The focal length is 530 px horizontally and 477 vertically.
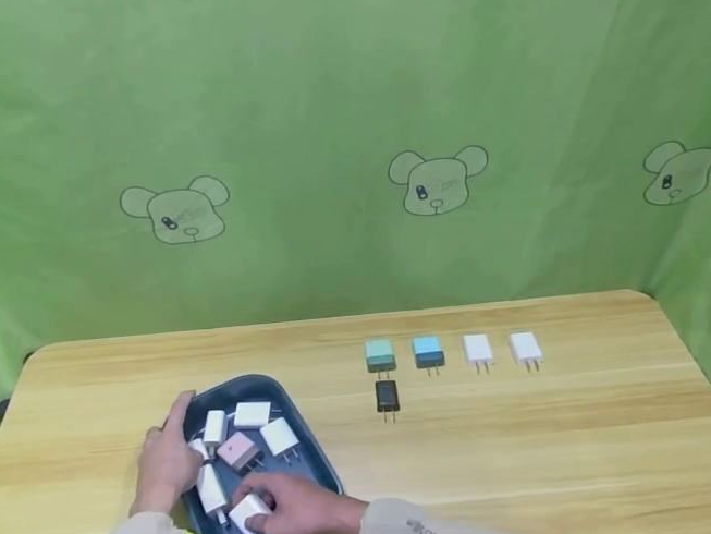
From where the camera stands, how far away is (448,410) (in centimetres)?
73.2

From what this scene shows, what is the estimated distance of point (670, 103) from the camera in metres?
0.585

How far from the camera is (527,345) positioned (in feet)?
2.583

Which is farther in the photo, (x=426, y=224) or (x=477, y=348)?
(x=477, y=348)

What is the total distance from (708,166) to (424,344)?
0.460 meters

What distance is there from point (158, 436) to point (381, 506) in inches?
11.73

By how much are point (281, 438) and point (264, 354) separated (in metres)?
0.152

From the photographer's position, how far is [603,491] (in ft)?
2.106

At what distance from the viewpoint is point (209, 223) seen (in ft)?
2.176

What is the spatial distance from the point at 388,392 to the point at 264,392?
0.569ft

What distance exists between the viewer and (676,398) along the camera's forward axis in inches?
29.08

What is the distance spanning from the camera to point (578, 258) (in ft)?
2.619

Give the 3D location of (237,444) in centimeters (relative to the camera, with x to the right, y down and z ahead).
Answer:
(-15.1, 25.4, 67.8)

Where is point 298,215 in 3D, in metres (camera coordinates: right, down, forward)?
(-0.072, -0.073, 0.673)

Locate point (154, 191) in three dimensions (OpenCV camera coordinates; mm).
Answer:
(-231, -96, 604)

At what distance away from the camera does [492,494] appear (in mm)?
641

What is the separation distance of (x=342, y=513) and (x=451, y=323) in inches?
15.36

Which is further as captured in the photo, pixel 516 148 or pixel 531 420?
pixel 531 420

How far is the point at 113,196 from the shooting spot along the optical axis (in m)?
0.595

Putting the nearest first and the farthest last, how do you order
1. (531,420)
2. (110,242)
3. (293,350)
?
1. (110,242)
2. (531,420)
3. (293,350)

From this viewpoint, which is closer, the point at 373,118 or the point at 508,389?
the point at 373,118

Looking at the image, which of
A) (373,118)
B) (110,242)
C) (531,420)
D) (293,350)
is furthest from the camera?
(293,350)

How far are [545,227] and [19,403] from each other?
793 millimetres
